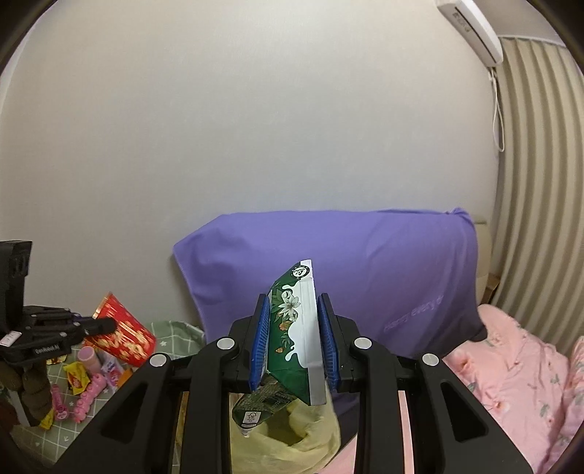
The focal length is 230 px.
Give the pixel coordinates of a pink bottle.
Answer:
(89, 356)

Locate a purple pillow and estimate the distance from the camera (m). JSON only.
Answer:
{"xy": [365, 270], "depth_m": 0.464}

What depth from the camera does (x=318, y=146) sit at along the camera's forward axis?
47.3 centimetres

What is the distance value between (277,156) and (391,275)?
0.375 m

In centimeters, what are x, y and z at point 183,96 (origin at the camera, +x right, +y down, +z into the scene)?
(-21.0, -28.3, 32.3)

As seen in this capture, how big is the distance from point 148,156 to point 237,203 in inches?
8.13

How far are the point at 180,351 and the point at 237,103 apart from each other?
521mm

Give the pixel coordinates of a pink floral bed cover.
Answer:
[522, 383]

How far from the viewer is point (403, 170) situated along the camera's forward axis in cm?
61.2

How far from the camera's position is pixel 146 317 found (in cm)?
42.0

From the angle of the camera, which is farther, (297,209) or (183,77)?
(297,209)

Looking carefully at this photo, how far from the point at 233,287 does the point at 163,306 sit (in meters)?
0.204

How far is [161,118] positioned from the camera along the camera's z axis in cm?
32.1

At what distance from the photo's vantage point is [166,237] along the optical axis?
1.306 ft

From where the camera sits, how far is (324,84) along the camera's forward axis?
42.8 centimetres

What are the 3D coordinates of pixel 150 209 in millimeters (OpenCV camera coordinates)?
(-275, -69, 368)

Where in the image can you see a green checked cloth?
(73, 401)

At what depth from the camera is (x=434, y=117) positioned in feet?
2.017

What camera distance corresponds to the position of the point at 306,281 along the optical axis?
0.115 meters

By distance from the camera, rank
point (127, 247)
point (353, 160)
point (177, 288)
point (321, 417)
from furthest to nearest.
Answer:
point (353, 160) > point (177, 288) > point (127, 247) > point (321, 417)

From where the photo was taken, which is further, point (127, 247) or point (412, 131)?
point (412, 131)
